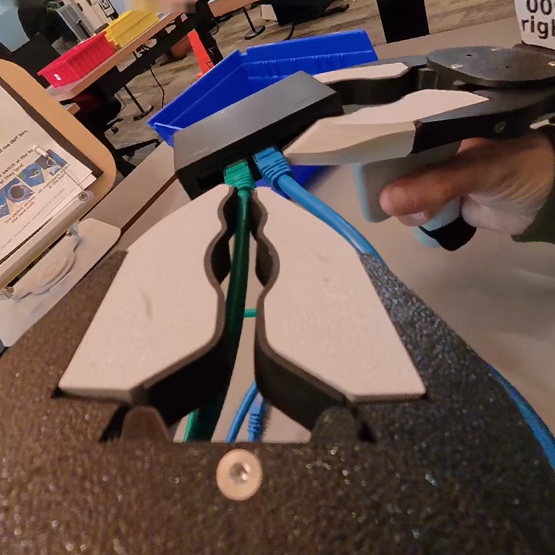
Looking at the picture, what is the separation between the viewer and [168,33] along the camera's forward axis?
1.78m

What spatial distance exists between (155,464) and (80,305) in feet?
0.13

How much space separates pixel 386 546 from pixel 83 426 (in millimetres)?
45

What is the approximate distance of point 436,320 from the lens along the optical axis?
8.2 centimetres

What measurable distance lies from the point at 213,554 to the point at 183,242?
65 mm

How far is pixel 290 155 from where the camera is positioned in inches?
6.35

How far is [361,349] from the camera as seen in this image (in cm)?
7.5

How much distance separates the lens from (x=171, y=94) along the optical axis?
11.511 feet

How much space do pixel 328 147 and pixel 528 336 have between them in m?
0.19

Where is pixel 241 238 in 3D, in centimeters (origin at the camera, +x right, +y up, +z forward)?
(-1.3, 1.5, 12.8)

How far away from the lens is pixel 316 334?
0.251 ft

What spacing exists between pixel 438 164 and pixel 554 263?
0.14 meters

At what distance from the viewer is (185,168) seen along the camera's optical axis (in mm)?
161

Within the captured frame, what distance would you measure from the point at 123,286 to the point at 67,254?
0.60 meters

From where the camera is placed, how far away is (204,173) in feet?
0.54

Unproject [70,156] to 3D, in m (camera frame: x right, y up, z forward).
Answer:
(-0.282, 0.166, 0.458)

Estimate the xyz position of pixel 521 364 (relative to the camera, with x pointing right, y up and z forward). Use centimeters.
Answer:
(14.4, -4.9, 24.8)

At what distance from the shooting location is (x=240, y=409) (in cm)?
29.6
